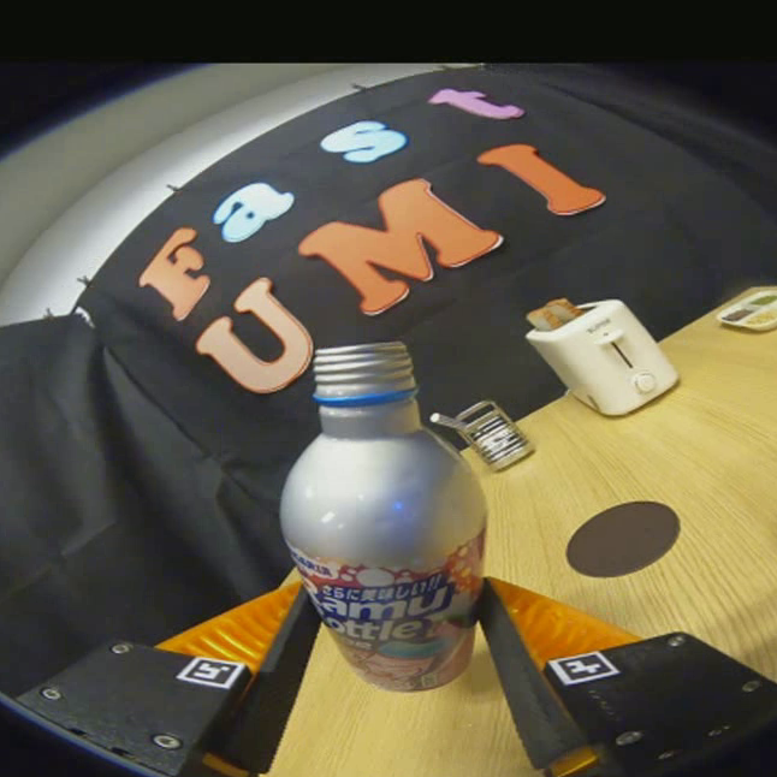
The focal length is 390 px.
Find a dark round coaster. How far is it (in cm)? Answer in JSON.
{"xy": [622, 538], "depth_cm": 29.1}
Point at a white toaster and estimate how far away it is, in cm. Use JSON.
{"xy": [604, 356], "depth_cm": 42.0}
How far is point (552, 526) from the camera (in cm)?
38.5
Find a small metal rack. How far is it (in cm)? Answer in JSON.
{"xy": [493, 434], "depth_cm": 61.2}
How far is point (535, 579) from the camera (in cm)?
33.0
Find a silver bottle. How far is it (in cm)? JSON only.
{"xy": [381, 516], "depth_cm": 10.3}
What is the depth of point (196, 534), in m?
1.116
